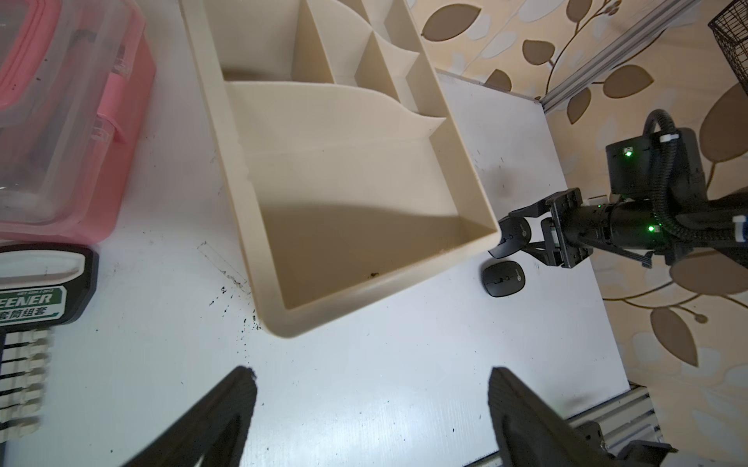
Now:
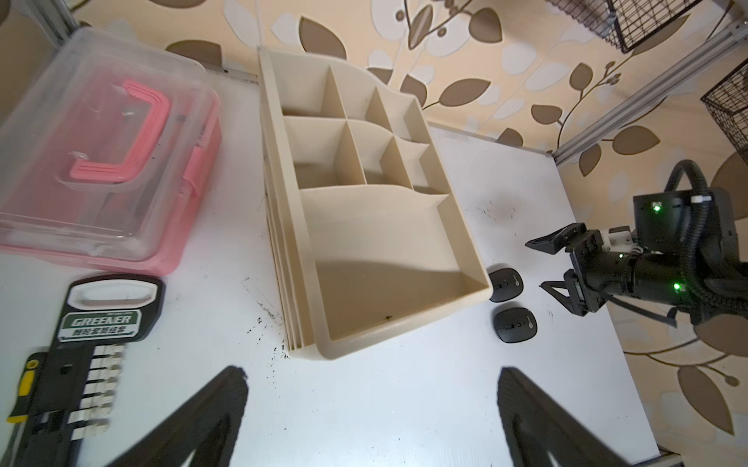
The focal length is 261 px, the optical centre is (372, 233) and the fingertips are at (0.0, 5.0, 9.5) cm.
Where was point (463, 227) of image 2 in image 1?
[464, 159]
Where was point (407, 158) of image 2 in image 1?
[391, 71]
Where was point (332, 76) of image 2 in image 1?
out of view
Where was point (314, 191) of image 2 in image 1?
[252, 87]
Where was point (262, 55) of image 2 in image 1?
out of view
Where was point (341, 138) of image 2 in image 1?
[299, 23]
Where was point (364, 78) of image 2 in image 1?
out of view
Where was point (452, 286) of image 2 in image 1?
[451, 233]
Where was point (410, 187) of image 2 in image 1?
[398, 100]
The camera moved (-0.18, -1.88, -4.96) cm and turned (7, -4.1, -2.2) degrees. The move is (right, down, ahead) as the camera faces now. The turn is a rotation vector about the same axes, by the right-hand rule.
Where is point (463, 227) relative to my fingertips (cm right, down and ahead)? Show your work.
Same point in image 1: (464, 159)
Lens distortion: small, but non-square pixels can throw off triangulation
Depth ≈ 23.1 cm
Right of the camera = (x − centre x) × depth / focal length = (463 − 372) × 23.1 / 261 = 8.1 cm
Down from the camera = (y − centre y) × depth / focal length = (227 − 233) × 23.1 / 261 = -0.5 cm
From the fingertips = (right, down, depth) − fingertips = (8.1, -0.5, 23.1) − (0.0, 5.0, 9.5) = (8.1, -5.5, 13.6) cm
Between the fingers? no
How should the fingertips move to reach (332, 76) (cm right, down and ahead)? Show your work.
Same point in image 1: out of view, so can't triangulate
Depth ≈ 21.3 cm
Right of the camera ≈ -3.3 cm
Down from the camera ≈ -12.0 cm
From the fingertips = (right, down, depth) − fingertips = (-3.3, -12.0, 21.3) − (0.0, 5.0, 9.5) = (-3.3, -17.0, 11.8) cm
Between the fingers? no
